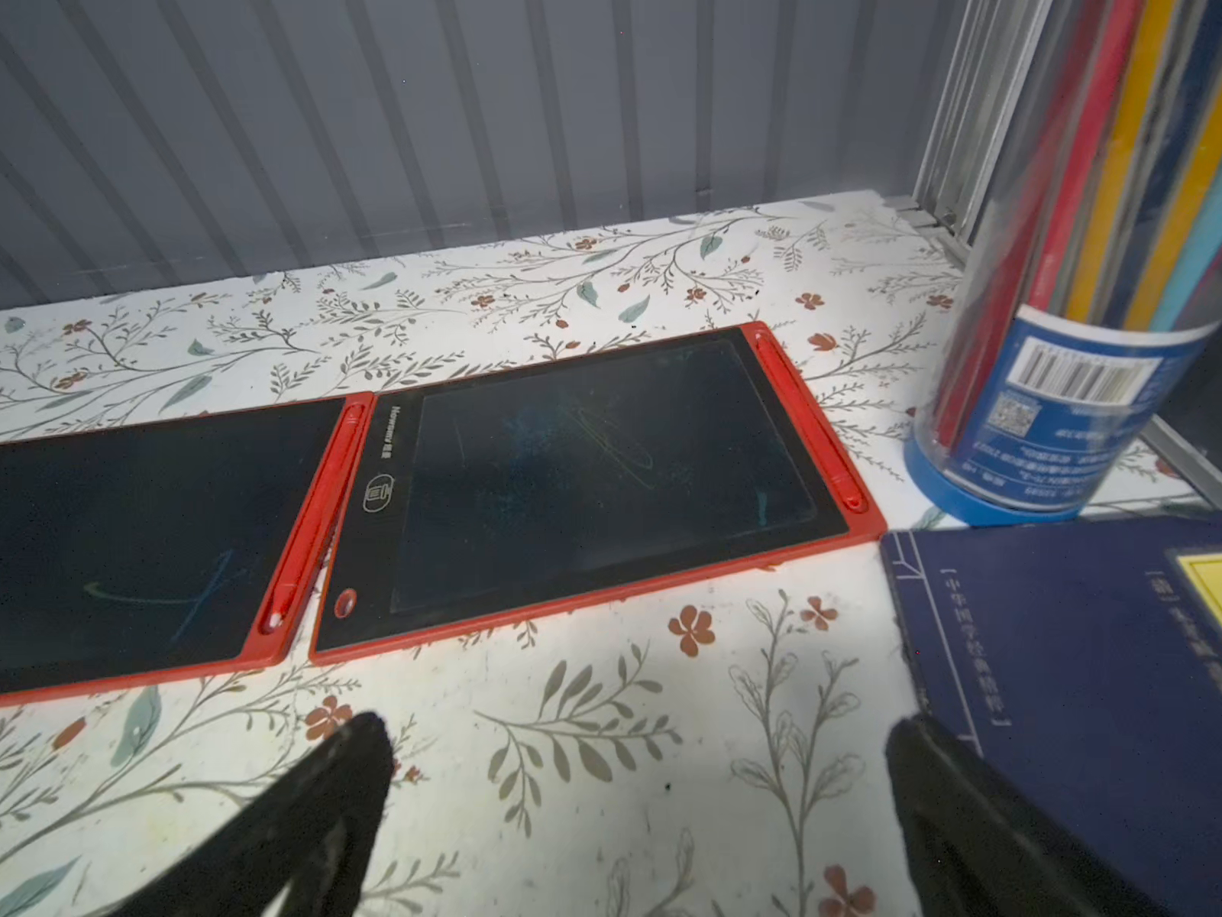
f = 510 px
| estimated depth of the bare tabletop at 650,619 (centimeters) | 18.3 |
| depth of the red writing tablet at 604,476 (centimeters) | 22.3 |
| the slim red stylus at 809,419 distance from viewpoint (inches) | 9.4 |
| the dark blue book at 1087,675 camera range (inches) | 5.9 |
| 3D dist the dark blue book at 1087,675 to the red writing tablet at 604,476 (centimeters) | 17.3 |
